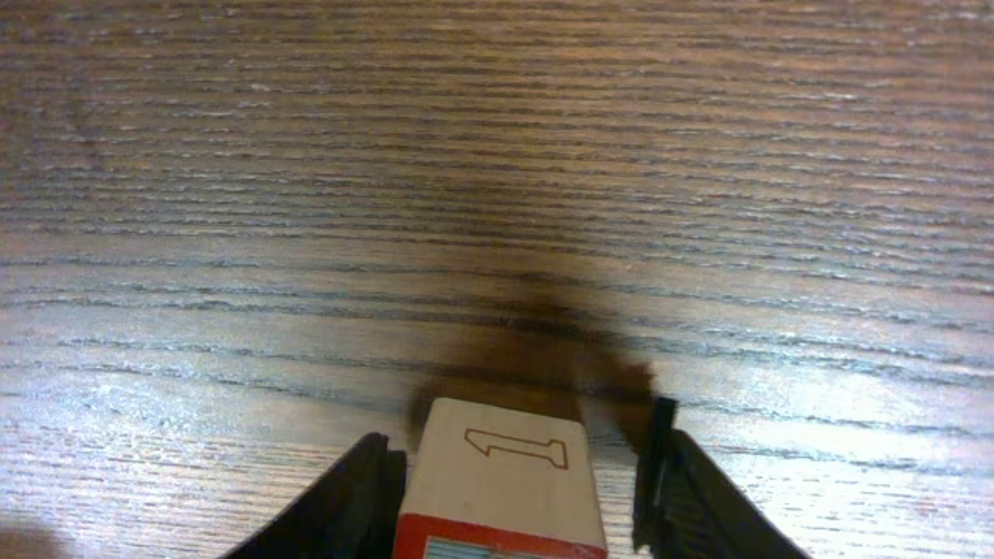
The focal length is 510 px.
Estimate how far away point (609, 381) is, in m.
0.096
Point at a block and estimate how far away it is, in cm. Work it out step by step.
Pixel: (502, 491)
Edges: (412, 479), (594, 479)
Size in the image = 594 - 412 = 182 px
Physical size ≈ 3.0 cm
Distance = focal length * physical size / size in the image = 510 * 3.0 / 182 = 8.4 cm
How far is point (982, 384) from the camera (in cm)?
9.2
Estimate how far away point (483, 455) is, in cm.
8.4
